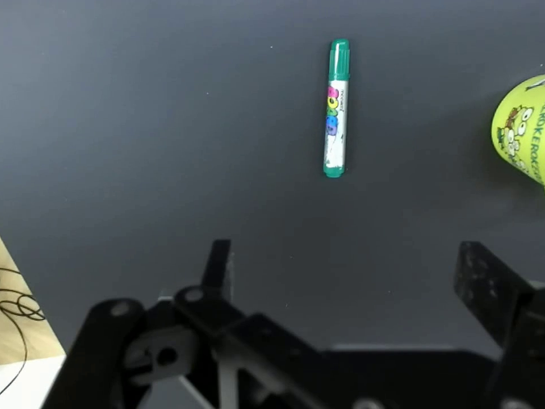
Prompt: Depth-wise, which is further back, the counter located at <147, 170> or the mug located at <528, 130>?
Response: counter

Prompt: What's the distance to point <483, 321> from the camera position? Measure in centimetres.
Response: 14.2

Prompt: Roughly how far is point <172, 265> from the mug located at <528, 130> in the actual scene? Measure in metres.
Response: 0.352

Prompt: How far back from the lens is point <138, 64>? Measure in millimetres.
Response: 376

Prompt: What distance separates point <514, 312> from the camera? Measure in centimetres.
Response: 12.6

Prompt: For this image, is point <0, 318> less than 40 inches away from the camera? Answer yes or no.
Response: No.

